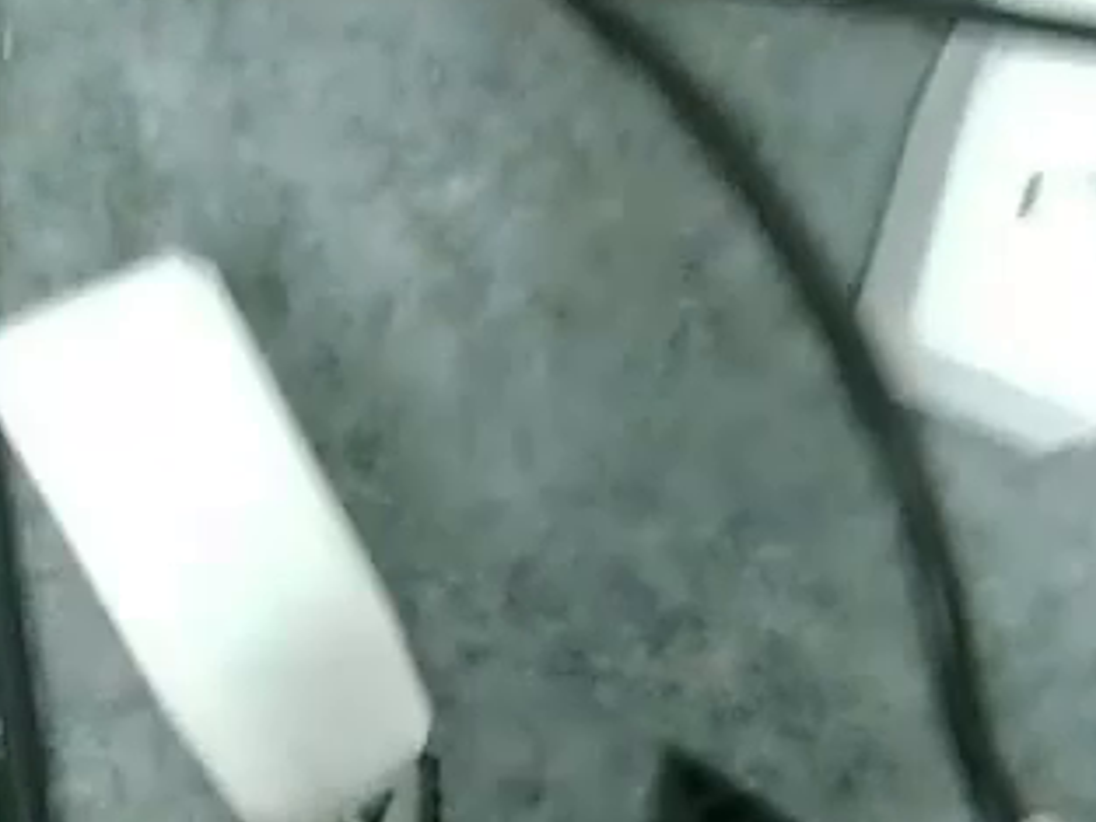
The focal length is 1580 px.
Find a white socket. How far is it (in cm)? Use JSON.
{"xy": [208, 540], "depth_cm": 14.8}
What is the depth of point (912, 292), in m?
0.166
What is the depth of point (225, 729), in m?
0.150
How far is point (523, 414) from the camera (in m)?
0.169
